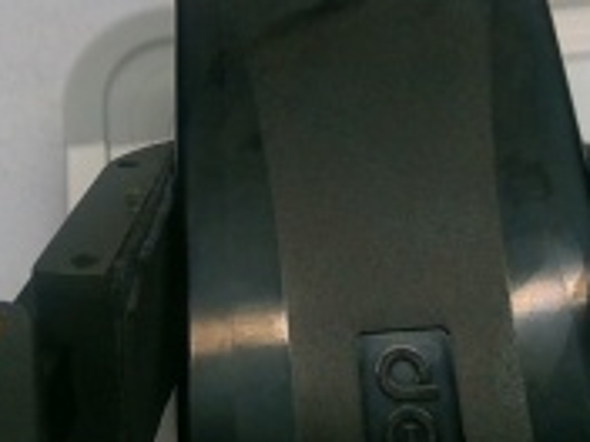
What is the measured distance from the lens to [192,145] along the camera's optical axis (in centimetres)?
8.4

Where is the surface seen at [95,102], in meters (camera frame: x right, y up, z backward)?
(-0.033, 0.020, -0.119)

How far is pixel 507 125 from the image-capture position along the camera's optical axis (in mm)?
83

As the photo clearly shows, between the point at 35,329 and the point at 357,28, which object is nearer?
the point at 35,329

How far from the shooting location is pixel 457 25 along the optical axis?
0.09 metres

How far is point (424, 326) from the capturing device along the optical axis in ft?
0.24

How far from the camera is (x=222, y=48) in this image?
8.8 cm

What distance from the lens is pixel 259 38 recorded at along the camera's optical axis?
8.8 centimetres

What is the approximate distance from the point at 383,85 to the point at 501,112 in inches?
0.55

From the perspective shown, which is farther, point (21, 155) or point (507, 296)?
point (21, 155)

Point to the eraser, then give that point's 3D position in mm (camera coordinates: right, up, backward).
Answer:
(377, 256), at (9, -4, -77)

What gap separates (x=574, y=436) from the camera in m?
0.07

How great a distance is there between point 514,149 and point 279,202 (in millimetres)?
27

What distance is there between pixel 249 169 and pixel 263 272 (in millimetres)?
12

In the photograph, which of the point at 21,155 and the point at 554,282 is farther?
the point at 21,155

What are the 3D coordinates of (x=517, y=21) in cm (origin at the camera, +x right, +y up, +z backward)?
(2.7, 2.5, -8.8)

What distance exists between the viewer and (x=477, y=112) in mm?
84

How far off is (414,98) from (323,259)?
0.02 meters
